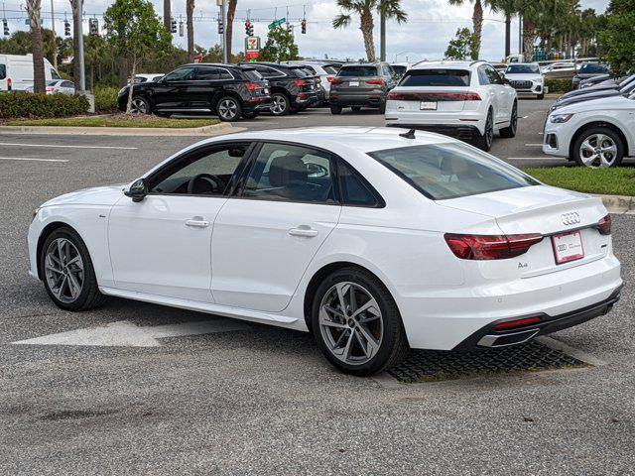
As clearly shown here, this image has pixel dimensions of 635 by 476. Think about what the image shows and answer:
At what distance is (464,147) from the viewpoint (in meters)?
6.84

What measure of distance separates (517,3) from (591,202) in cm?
5781

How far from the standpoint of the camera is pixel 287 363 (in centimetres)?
621

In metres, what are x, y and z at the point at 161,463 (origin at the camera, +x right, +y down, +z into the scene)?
(-0.72, 1.05, 4.59)

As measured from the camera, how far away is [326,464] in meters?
4.53

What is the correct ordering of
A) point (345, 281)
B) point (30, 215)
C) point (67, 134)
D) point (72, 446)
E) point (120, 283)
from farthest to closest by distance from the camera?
point (67, 134) → point (30, 215) → point (120, 283) → point (345, 281) → point (72, 446)

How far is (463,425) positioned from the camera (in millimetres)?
4988

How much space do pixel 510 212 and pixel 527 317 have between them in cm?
59

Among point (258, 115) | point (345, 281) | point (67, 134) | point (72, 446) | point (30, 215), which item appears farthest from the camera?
point (258, 115)

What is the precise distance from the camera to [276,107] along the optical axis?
31.8 metres

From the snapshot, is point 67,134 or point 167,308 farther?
point 67,134

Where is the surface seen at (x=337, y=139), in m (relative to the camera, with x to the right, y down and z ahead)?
(0.13, -0.63, 6.30)

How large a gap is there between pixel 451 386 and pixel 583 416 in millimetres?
836

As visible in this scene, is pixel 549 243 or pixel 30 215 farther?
pixel 30 215

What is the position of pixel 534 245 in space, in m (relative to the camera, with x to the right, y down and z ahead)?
(1.19, 0.04, 5.45)

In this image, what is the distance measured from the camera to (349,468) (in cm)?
448

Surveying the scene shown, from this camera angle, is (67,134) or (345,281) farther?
(67,134)

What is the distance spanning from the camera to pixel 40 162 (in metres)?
19.1

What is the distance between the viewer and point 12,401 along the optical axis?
553 centimetres

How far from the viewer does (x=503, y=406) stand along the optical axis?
5281mm

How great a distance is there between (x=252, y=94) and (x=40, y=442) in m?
23.6

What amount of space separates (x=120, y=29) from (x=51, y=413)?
2568 centimetres

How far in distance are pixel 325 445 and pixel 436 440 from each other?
0.54 meters
